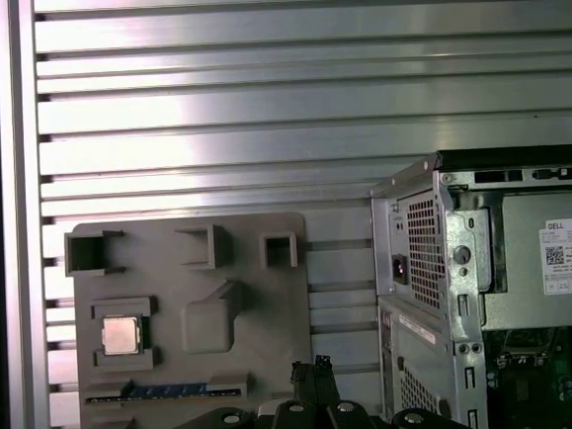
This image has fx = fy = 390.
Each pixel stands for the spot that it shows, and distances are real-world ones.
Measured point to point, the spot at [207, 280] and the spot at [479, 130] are 30.3 centimeters apart.
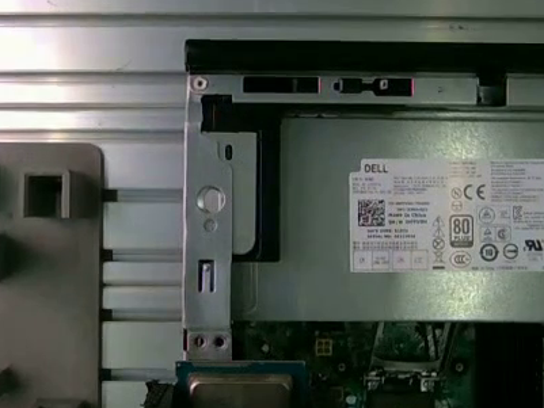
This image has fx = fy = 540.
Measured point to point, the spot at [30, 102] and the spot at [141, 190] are 9.7 centimeters apart.
